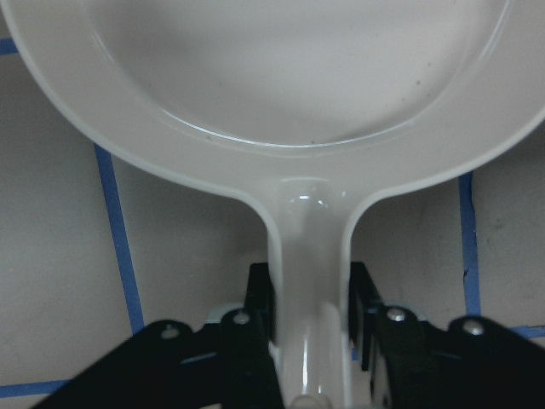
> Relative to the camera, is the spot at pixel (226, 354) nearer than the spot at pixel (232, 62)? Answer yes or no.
Yes.
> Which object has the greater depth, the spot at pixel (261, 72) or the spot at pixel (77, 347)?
The spot at pixel (77, 347).
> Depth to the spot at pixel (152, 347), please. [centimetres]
Approx. 9.7 centimetres.
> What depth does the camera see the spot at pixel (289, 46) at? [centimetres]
Approx. 18.6 centimetres.
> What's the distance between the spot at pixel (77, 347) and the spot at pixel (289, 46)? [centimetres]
Approx. 24.5 centimetres.
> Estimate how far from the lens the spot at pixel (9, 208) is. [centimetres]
Approx. 27.1 centimetres.
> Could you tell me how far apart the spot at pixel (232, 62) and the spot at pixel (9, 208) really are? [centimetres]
Approx. 19.7 centimetres.
